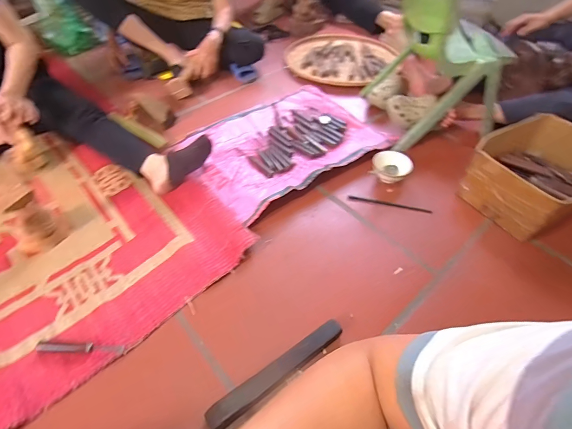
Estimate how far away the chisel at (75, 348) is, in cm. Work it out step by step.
Edges: (35, 346), (125, 349)
Real span ≈ 18.7 cm
Span in pixels = sqrt((125 - 35)^2 + (349 - 346)^2) = 90 px
Focal length ≈ 330 px
Depth = focal length * real span / span in pixels = 330 * 18.7 / 90 = 68.6 cm
